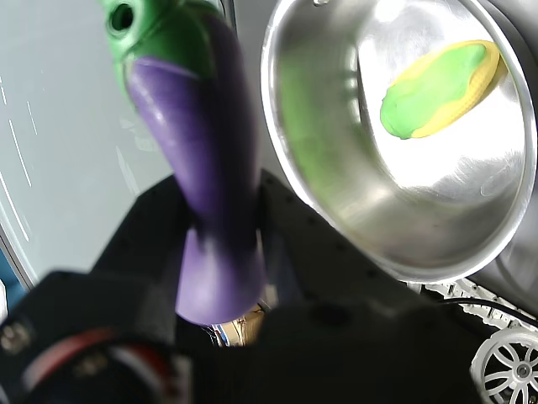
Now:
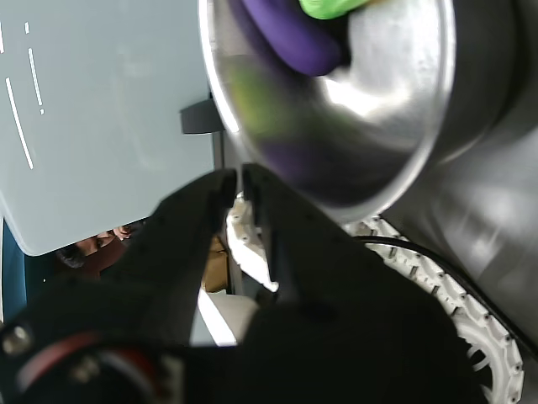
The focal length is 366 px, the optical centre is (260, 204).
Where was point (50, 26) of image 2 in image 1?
[71, 105]
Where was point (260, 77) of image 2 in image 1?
[325, 156]
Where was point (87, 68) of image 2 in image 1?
[116, 148]
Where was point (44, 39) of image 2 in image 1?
[67, 120]
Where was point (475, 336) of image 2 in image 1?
[528, 339]
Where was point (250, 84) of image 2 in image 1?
[318, 163]
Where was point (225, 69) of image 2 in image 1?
[295, 151]
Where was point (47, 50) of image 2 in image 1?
[71, 130]
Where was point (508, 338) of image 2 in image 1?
out of view
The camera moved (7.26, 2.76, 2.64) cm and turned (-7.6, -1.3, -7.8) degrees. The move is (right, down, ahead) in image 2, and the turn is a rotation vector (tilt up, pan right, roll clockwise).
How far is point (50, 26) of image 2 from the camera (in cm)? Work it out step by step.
Same point in image 1: (71, 105)
Lens distortion: too large to triangulate
Depth by eye ≈ 38.2 cm
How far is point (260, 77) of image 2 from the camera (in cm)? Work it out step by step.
Same point in image 1: (325, 156)
Lens distortion: too large to triangulate
Depth by eye ≈ 28.1 cm
